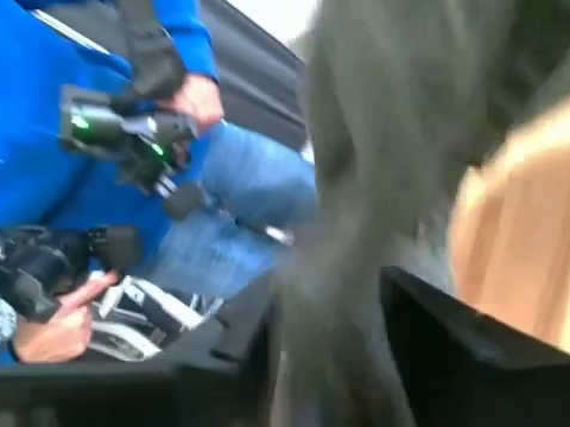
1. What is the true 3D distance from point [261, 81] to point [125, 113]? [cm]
174.0
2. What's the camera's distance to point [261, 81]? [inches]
81.9
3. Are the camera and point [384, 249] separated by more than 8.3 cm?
yes
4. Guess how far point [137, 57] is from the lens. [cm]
44.2
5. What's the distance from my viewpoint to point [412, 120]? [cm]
10.7
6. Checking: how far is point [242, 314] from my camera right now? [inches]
2.9
